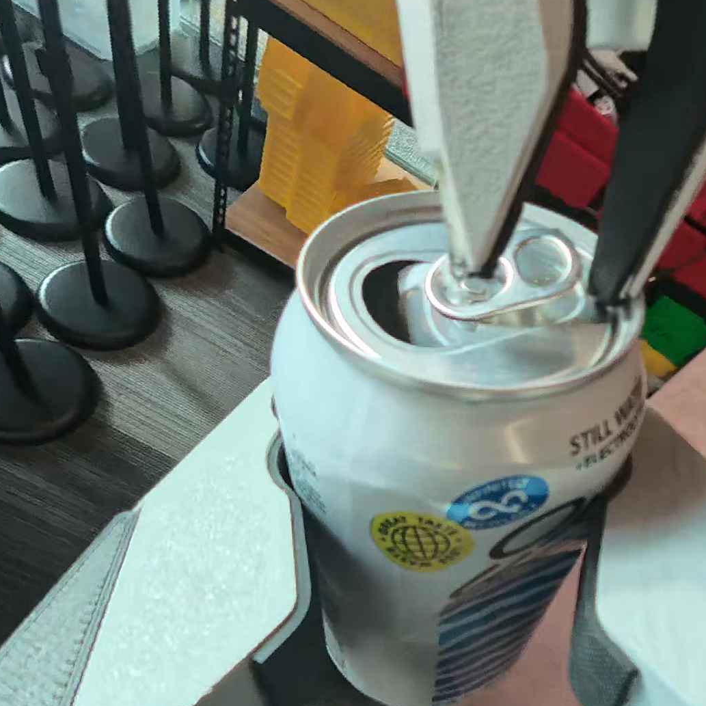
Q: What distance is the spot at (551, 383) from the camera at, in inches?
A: 2.8 inches
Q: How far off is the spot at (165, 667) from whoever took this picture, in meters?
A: 0.066 meters
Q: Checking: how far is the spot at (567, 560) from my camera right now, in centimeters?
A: 9.6 centimeters
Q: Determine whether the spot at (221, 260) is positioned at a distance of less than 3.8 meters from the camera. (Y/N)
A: Y
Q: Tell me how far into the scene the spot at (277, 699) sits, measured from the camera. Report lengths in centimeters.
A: 6.8 centimeters
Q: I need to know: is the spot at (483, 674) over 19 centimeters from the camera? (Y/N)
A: N
